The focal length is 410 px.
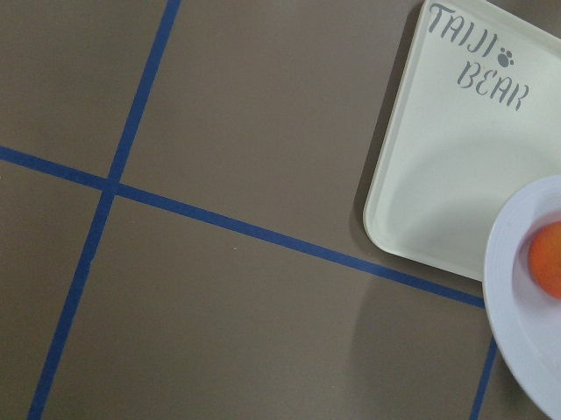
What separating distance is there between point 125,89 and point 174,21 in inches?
2.86

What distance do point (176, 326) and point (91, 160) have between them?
0.15m

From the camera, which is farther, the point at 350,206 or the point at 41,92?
the point at 350,206

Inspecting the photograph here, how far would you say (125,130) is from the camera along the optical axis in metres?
0.34

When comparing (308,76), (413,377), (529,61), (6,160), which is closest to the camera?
(6,160)

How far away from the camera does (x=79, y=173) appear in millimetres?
329

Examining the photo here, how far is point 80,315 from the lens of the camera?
0.33 metres

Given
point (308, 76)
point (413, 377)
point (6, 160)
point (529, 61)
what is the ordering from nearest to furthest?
point (6, 160)
point (308, 76)
point (413, 377)
point (529, 61)

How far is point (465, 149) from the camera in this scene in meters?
0.41

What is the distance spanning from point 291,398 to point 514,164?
325 millimetres

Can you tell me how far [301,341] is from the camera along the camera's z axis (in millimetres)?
372

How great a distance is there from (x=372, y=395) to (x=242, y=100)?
300mm

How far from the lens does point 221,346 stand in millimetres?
355

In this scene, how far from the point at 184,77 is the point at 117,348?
234 mm

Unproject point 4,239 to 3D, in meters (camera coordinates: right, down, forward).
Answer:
(-0.215, 0.021, 0.316)

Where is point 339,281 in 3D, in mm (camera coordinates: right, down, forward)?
(55, 65, 381)

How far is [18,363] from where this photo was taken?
318mm

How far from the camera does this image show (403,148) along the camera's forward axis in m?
0.39

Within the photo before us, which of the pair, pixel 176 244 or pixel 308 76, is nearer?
pixel 176 244

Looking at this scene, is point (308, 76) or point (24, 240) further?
point (308, 76)

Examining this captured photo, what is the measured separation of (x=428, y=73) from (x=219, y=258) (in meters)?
0.27

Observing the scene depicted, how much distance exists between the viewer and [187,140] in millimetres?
349

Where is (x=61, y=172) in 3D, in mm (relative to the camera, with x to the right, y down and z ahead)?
(-175, -32, 326)
